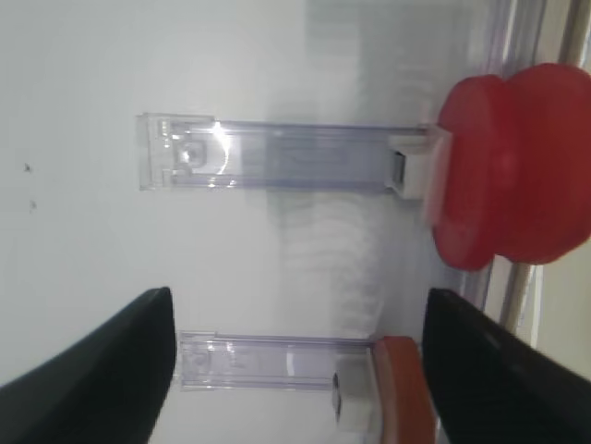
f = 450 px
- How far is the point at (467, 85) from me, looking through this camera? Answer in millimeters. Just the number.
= 179
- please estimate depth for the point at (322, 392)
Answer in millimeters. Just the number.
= 284
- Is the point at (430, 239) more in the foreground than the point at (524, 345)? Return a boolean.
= False
